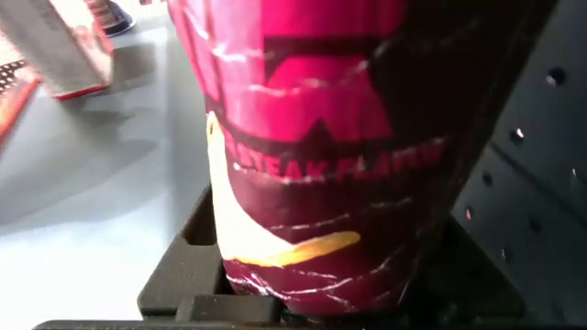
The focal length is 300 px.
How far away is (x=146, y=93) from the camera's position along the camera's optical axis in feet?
0.97

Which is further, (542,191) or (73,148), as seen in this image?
(73,148)

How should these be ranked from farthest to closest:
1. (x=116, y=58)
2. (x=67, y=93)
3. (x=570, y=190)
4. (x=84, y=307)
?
(x=116, y=58) → (x=67, y=93) → (x=84, y=307) → (x=570, y=190)

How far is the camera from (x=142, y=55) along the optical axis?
0.35m

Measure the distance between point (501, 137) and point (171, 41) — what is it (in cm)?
36.7

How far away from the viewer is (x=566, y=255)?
10.8 cm

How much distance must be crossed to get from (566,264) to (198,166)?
0.21 metres

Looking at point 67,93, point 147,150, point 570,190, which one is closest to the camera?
point 570,190

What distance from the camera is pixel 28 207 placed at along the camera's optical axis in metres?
0.21

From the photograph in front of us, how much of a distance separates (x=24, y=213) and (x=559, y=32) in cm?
30.4

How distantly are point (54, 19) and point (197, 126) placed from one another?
0.486 ft

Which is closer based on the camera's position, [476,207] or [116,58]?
[476,207]

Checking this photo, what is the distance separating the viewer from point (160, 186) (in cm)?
21.4

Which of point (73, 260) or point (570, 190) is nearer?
point (570, 190)

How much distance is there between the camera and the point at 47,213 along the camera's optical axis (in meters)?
0.20

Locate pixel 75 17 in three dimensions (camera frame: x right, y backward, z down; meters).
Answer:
(-0.207, -0.283, -0.140)

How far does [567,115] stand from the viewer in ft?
0.33

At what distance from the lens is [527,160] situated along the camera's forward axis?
116mm

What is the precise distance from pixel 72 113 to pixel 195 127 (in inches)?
5.07

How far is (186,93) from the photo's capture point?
292 millimetres

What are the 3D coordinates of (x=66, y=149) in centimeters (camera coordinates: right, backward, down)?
(-18.8, -24.7, -1.2)

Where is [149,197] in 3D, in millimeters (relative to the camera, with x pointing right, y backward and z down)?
(-100, -208, 23)
